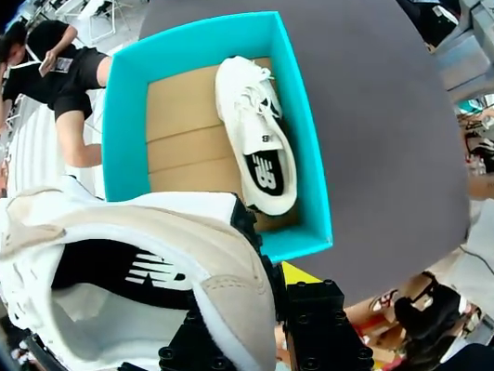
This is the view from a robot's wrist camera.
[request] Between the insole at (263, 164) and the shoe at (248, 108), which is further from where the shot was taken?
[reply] insole
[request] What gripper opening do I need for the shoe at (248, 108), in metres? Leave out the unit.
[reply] 0.073
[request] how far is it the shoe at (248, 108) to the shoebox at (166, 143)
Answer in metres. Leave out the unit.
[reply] 0.187
